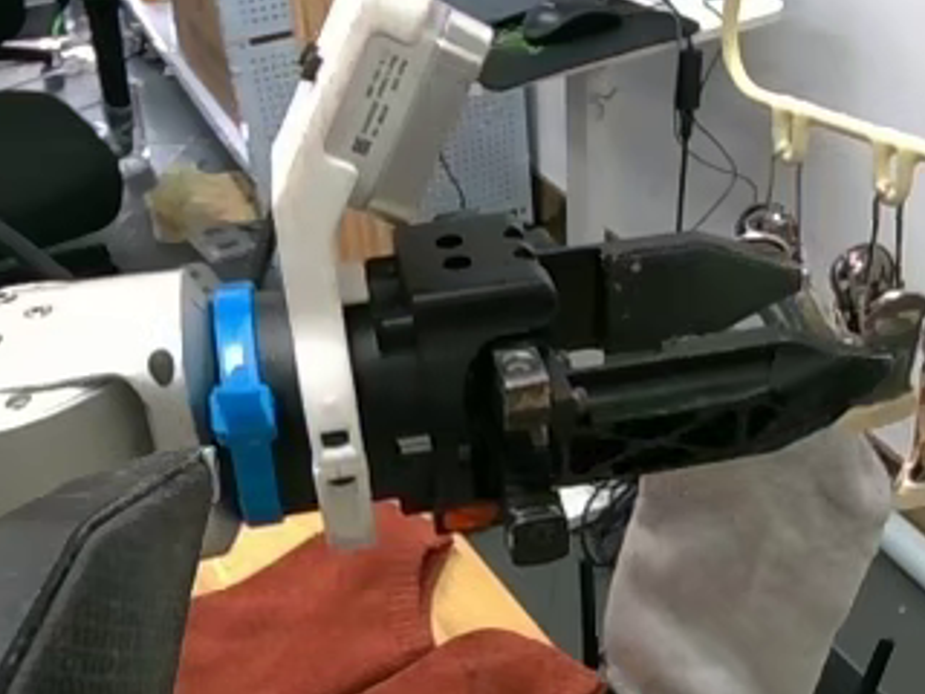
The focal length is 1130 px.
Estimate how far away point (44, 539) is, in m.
0.08
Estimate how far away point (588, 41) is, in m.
1.10
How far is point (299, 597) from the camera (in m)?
0.48
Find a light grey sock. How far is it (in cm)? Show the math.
Position in the image: (750, 573)
Edges: (626, 535), (845, 617)
Size in the image = √((845 − 626)² + (617 − 535)²) = 234 px
Real size ≈ 7.3 cm
Distance from the camera = focal length × real size / size in the image = 1130 × 7.3 / 234 = 35.3 cm
